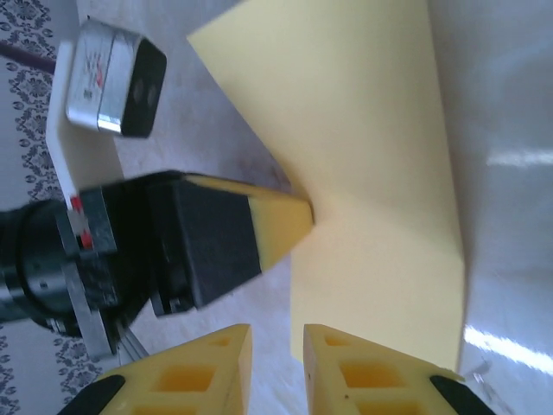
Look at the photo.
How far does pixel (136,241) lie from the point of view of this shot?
13.4 centimetres
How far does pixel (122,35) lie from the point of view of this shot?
12.9 centimetres
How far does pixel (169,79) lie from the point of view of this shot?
28.8 centimetres
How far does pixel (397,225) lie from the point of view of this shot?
13.7 centimetres
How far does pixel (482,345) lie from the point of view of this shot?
11.7 centimetres
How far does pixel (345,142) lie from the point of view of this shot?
15.2 centimetres
